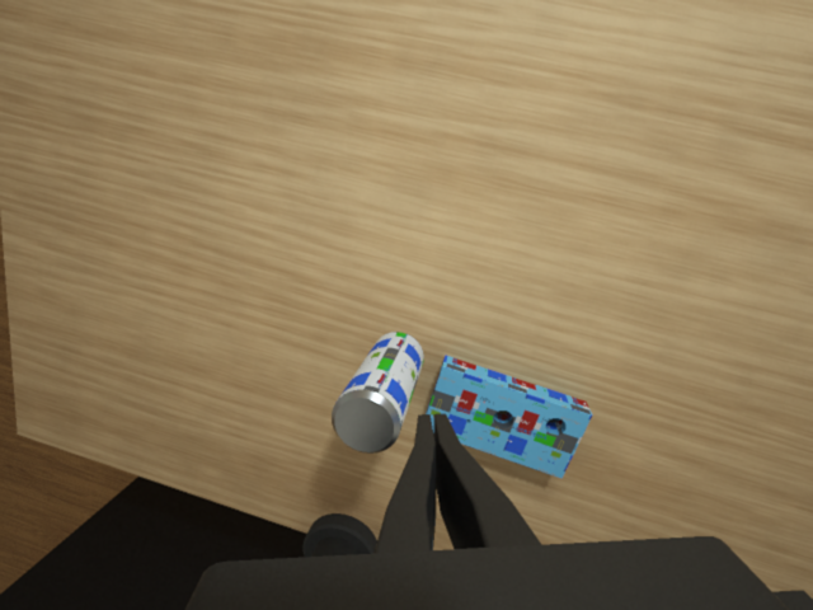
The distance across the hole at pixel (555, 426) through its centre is 1.8 centimetres.
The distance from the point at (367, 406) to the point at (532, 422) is 18.1 centimetres.
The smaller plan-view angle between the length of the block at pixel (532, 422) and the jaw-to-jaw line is 17°.
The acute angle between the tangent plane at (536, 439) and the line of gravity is 90°.
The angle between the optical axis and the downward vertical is 19°.
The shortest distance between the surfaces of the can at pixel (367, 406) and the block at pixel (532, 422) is 1.9 centimetres.
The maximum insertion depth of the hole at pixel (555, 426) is 2.2 centimetres.
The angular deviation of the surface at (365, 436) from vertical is 90°.
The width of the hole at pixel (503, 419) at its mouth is 1.9 centimetres.
